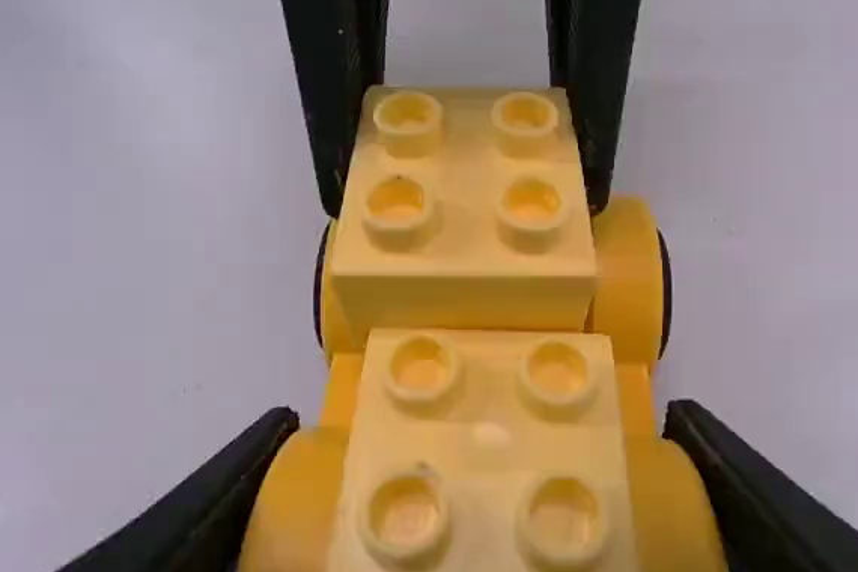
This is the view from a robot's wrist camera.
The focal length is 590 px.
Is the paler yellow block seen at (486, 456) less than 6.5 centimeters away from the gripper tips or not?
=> Yes.
